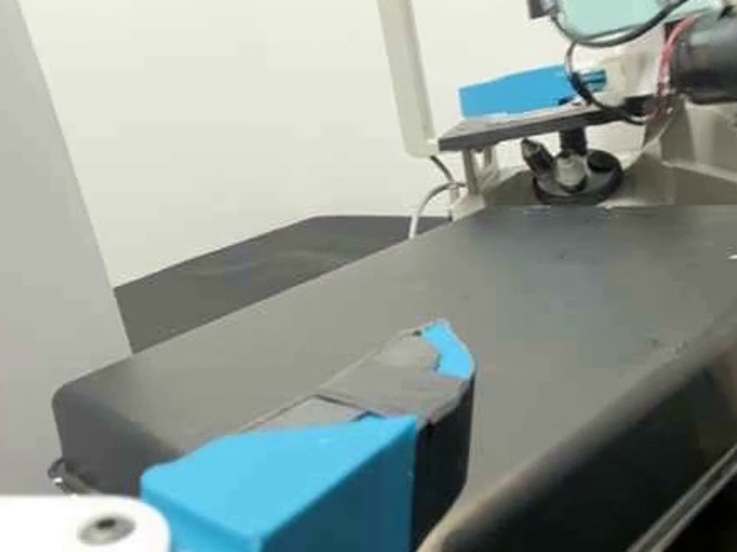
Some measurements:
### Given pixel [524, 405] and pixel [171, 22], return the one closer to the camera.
pixel [524, 405]

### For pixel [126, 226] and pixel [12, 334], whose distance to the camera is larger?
pixel [126, 226]

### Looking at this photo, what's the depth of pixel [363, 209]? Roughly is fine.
52 inches

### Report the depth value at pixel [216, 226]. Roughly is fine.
50 inches

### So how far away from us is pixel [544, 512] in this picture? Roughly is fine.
9 inches

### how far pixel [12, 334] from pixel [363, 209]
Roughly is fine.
38 inches

